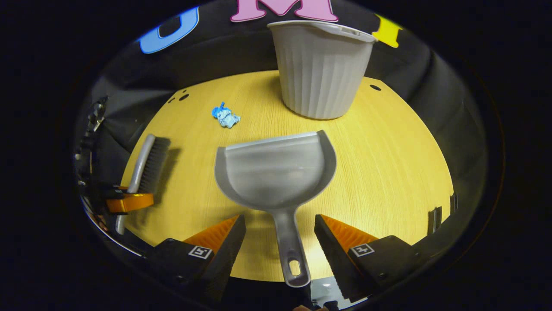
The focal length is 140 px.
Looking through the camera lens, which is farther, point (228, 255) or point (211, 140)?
point (211, 140)

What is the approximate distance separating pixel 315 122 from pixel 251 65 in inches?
16.17

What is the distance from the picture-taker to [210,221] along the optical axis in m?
0.185

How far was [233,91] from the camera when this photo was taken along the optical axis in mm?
386

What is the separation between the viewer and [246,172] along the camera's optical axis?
22.5 centimetres

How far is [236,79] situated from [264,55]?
155 mm

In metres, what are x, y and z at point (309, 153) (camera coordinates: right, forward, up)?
(0.057, 0.235, 0.011)

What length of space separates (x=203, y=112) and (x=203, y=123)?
0.207 feet

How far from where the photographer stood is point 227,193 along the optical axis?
0.177 metres

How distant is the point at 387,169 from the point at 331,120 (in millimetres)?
171

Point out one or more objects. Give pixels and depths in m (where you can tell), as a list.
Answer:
- ribbed grey garbage bin [321, 71]: 0.171 m
- broom [146, 162]
- grey dustpan [276, 172]: 0.221 m

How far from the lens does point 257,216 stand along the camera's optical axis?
188 millimetres

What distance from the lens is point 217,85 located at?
0.436 m

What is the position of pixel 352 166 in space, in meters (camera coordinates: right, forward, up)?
(0.134, 0.217, -0.016)

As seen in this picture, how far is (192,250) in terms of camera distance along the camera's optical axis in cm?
5.9

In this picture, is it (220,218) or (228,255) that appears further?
(220,218)

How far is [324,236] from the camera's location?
0.100m

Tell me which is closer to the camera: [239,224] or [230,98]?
[239,224]
